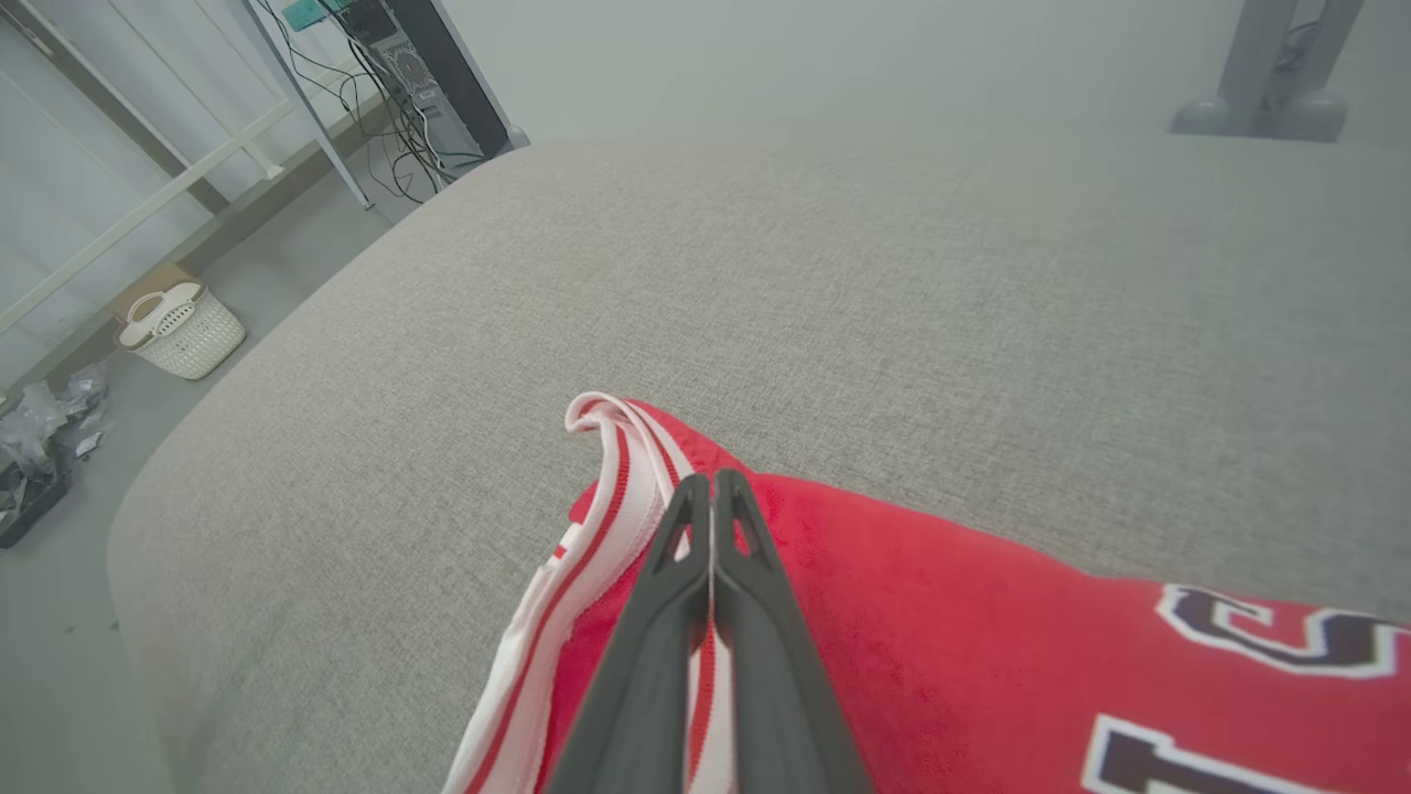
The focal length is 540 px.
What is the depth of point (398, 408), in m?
0.278
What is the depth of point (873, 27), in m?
0.509
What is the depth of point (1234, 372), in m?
0.149
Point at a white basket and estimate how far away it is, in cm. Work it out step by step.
Position in the image: (181, 328)
Opposite edges: (147, 360), (214, 295)
Apparent size = sqrt((214 - 147)^2 + (360 - 295)^2) = 93 px
True size: about 21.6 cm
Depth = focal length * true size / apparent size = 540 * 21.6 / 93 = 125.4 cm
